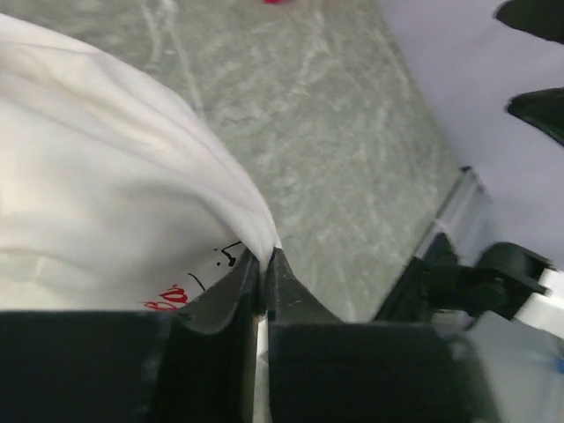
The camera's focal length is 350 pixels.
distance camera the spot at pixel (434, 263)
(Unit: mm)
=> approximately 524 mm
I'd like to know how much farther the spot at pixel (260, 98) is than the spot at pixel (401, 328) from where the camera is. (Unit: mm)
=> approximately 363 mm
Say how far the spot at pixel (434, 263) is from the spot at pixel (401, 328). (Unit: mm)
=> approximately 544 mm
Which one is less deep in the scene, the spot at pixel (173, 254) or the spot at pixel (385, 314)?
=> the spot at pixel (173, 254)
